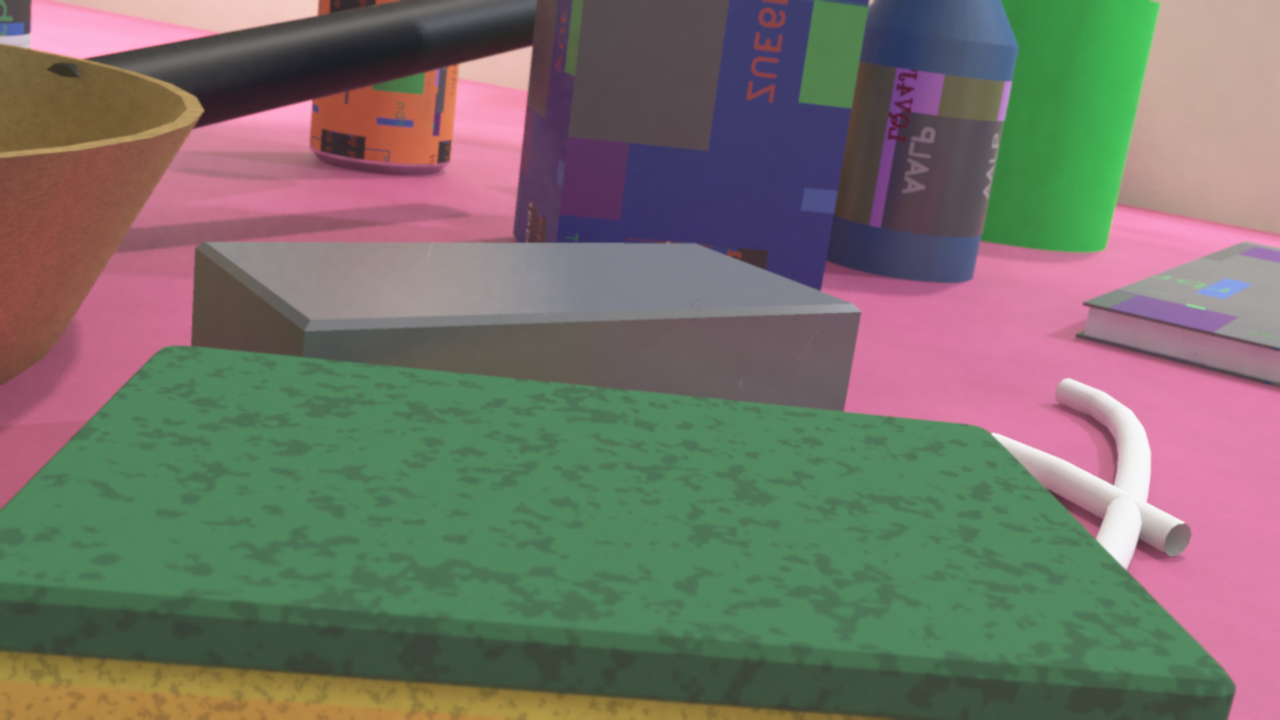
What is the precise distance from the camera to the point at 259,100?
354 millimetres

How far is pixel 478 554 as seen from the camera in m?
0.122

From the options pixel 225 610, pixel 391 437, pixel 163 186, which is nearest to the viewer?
pixel 225 610

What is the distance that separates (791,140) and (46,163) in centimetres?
20.1

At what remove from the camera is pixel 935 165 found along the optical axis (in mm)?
420

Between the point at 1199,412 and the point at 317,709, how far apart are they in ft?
0.848

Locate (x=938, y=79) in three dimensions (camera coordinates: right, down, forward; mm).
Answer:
(91, -85, 413)

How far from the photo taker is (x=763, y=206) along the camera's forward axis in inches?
13.91

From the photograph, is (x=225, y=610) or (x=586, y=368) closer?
(x=225, y=610)

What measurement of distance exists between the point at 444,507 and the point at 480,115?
62.5 centimetres

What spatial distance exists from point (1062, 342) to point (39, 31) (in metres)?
0.751

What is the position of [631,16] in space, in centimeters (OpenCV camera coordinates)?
(-0.2, -8.4, 33.2)

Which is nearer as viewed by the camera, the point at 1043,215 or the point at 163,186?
the point at 163,186

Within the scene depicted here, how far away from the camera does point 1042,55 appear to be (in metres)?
0.508

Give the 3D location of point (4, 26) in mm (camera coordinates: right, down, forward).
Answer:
(-187, -98, 402)

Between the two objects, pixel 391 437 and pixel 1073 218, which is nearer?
pixel 391 437

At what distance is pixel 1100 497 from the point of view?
0.766 feet

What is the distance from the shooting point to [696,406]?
0.175 meters

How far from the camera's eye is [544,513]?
0.438 feet

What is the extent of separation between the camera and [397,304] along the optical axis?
7.50 inches

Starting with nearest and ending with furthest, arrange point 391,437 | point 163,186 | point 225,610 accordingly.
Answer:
1. point 225,610
2. point 391,437
3. point 163,186

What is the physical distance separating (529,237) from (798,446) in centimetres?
23.0

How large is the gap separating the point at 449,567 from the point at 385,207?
330mm
